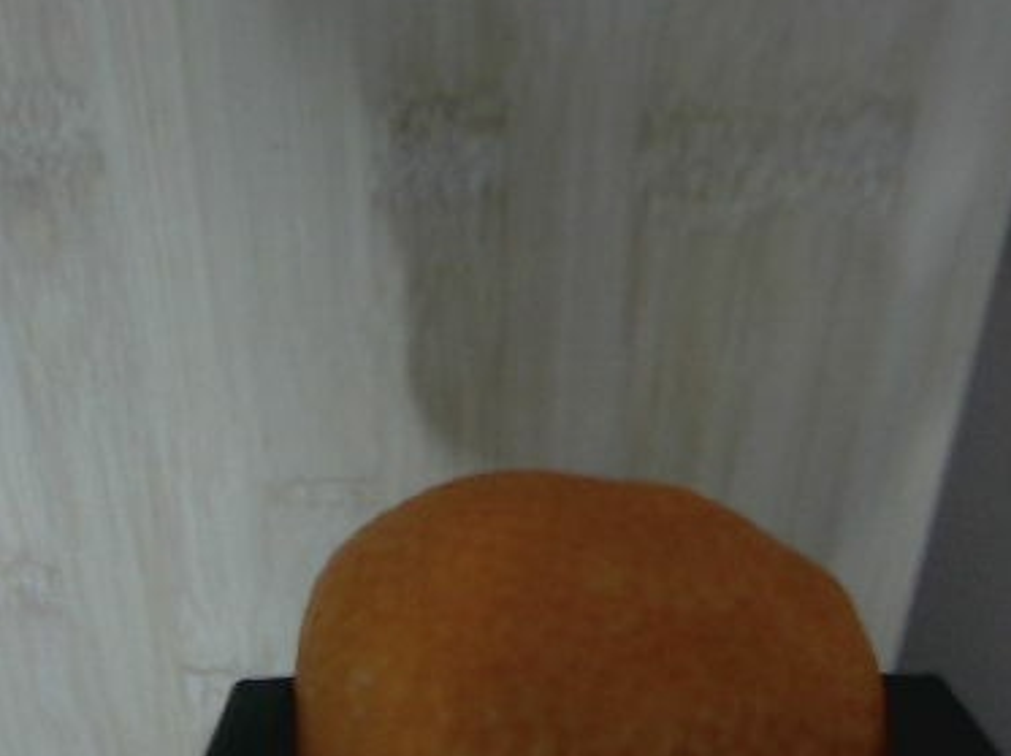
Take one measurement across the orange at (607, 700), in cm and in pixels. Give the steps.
Physical size ≈ 6.2 cm
Endpoints: (299, 700), (882, 700)
Size in the image = 882 − 299 = 583 px
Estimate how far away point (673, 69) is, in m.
0.169
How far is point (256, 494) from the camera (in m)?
0.210
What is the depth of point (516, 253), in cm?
18.5
